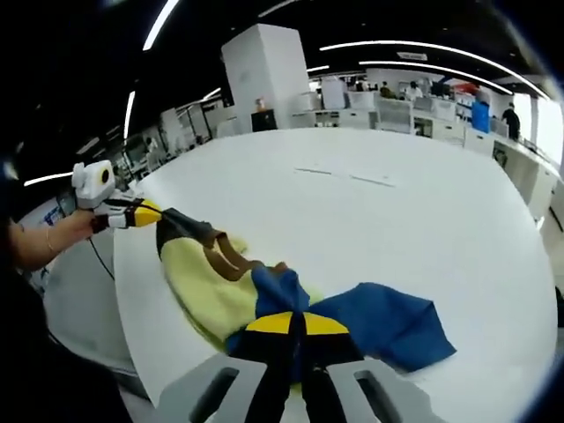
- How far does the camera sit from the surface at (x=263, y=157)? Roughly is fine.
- 68 cm
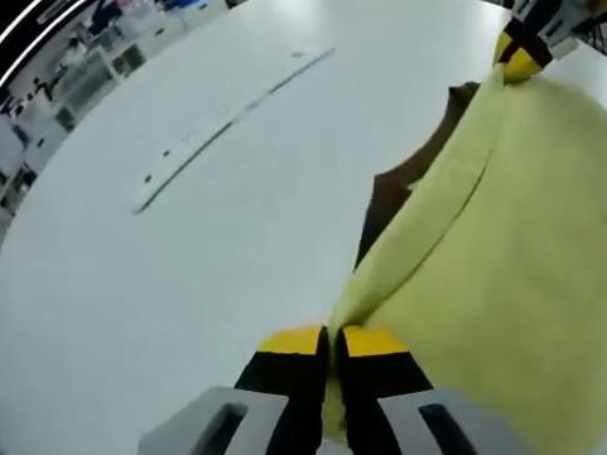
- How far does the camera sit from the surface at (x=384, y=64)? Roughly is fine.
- 24 cm
